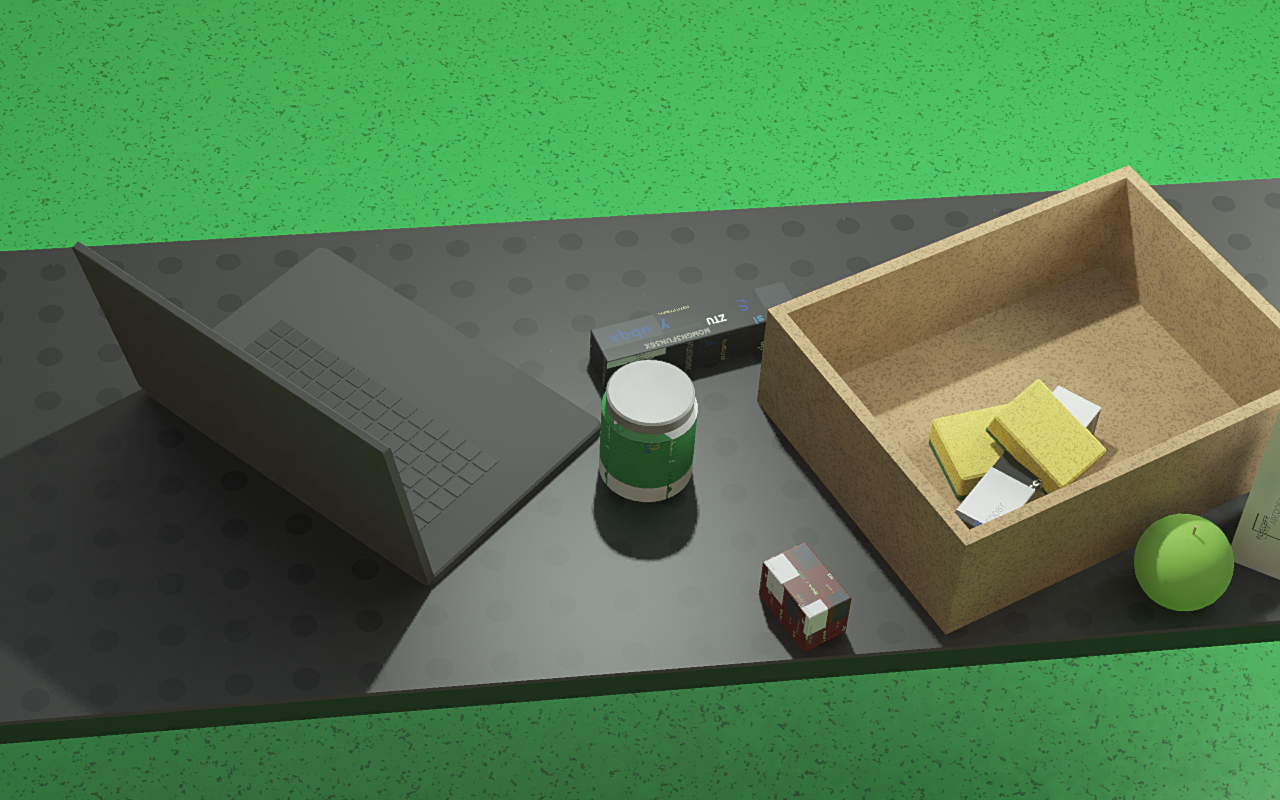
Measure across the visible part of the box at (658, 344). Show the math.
Actual size ~ 16.7 cm
Opposite edges: (591, 362), (766, 317)
Size in the image = sqrt((766 - 591)**2 + (362 - 317)**2) = 181 px
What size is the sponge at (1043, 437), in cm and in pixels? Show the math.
Actual size ~ 8.8 cm
Opposite edges: (1010, 402), (1080, 476)
Size in the image = sqrt((1080 - 1010)**2 + (476 - 402)**2) = 102 px
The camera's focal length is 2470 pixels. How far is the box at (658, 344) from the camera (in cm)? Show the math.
Distance = focal length * actual size / size in the image = 2470 * 16.7 / 181 = 227.9 cm
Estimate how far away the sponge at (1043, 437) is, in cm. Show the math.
Distance = focal length * actual size / size in the image = 2470 * 8.8 / 102 = 213.1 cm
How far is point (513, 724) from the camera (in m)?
2.73
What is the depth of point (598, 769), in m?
2.69
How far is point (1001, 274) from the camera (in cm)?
229.4
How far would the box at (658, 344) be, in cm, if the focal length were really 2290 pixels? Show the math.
Distance = focal length * actual size / size in the image = 2290 * 16.7 / 181 = 211.3 cm
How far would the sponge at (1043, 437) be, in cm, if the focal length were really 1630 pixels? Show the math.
Distance = focal length * actual size / size in the image = 1630 * 8.8 / 102 = 140.6 cm
